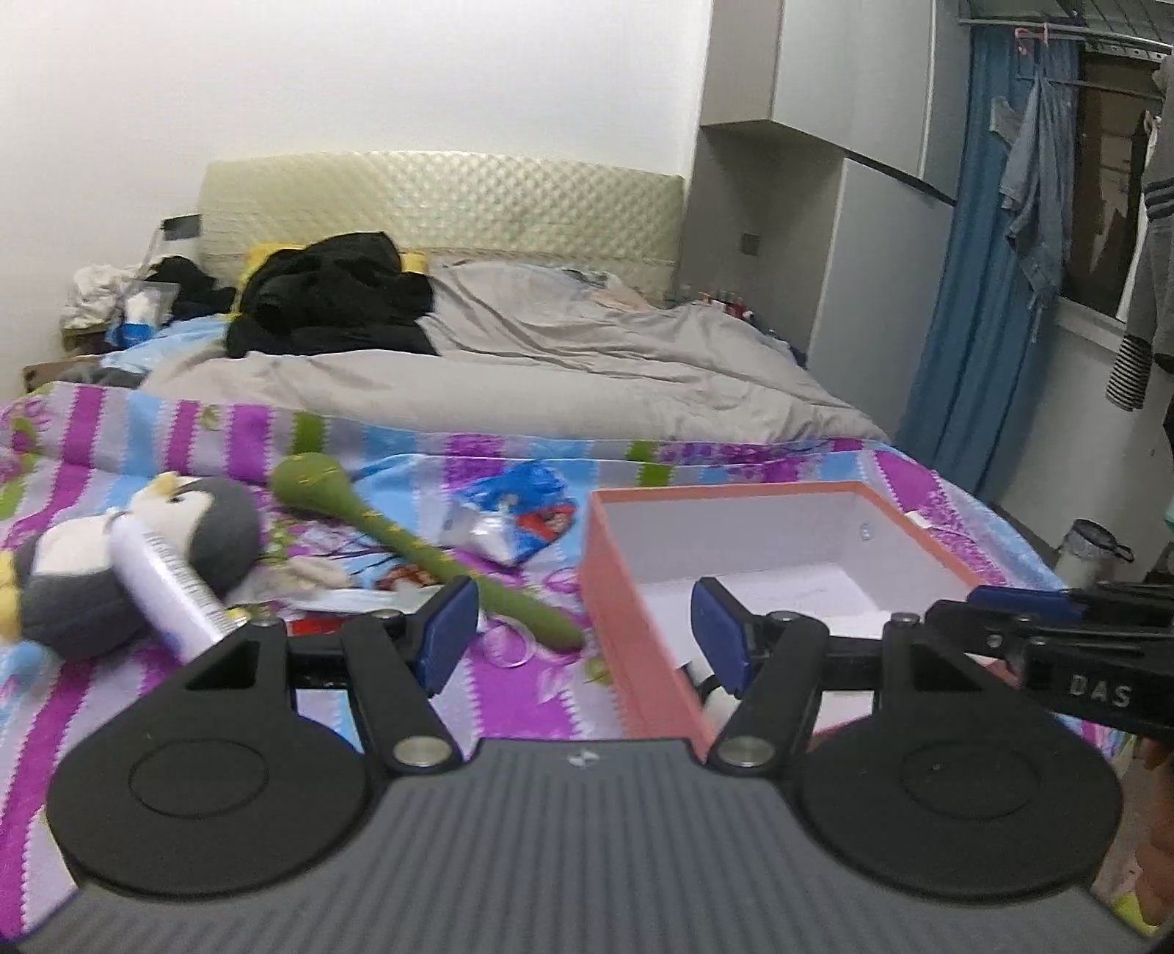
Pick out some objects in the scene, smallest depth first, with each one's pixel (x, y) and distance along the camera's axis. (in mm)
1. white cylindrical container: [188, 617]; 354 mm
2. blue plastic snack bag: [505, 519]; 615 mm
3. green plush massage stick: [316, 483]; 634 mm
4. pink storage box: [839, 553]; 658 mm
5. black clothing: [351, 291]; 1043 mm
6. gray blanket: [535, 351]; 1127 mm
7. black clothing: [198, 296]; 1494 mm
8. gray cabinet: [883, 82]; 1541 mm
9. gray cabinet: [841, 257]; 1876 mm
10. blue curtain: [974, 396]; 1997 mm
11. cream padded headboard: [626, 223]; 2045 mm

